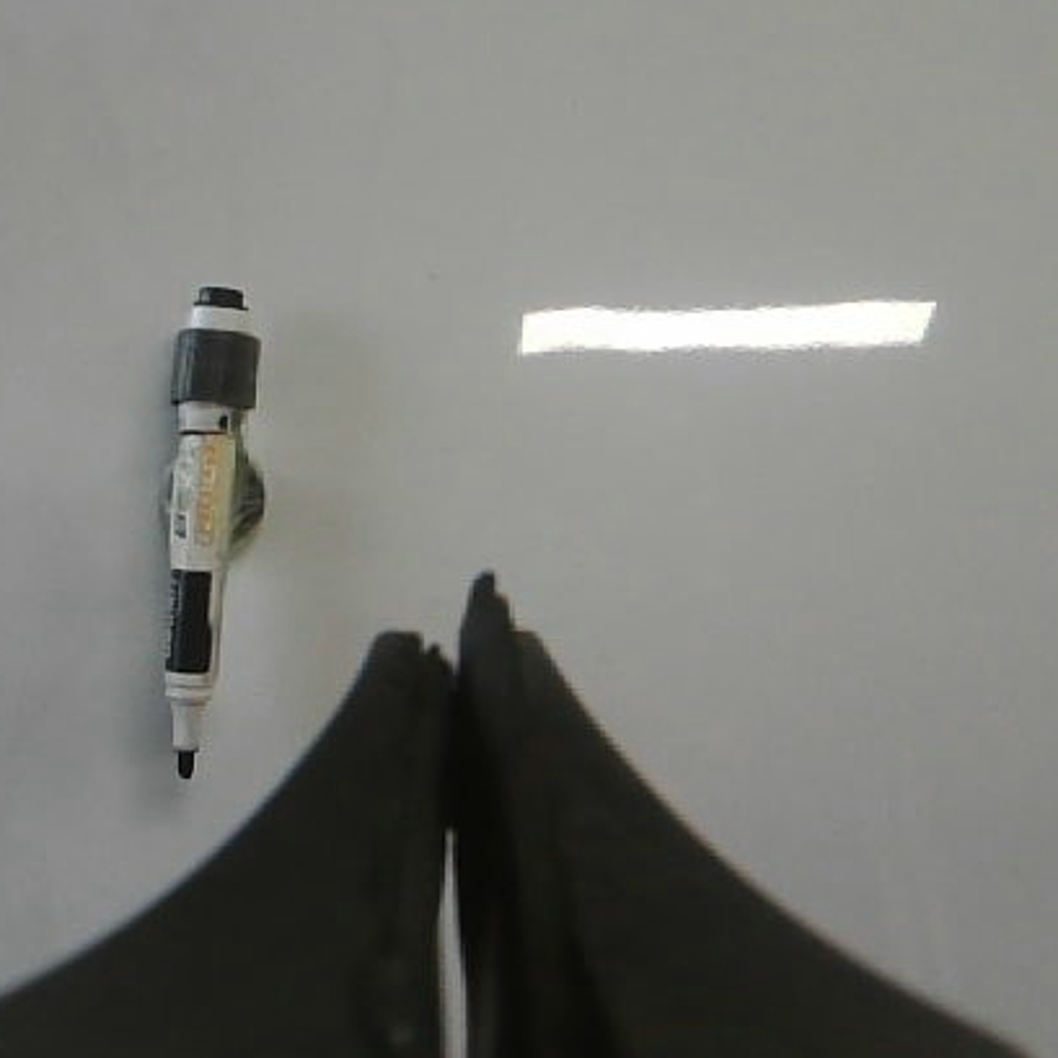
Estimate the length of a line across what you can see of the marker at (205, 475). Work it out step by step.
Real size ≈ 13.7 cm
Edges: (180, 774), (222, 287)
Size in the image = √((222 − 180)² + (774 − 287)²) = 489 px
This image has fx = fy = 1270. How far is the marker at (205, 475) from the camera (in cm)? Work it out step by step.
Distance from the camera = focal length × real size / size in the image = 1270 × 13.7 / 489 = 35.6 cm
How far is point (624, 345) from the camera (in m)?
0.38
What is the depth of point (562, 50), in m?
0.37
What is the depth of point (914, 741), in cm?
38.4
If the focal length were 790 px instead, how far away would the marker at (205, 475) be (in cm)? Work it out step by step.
Distance from the camera = focal length × real size / size in the image = 790 × 13.7 / 489 = 22.1 cm
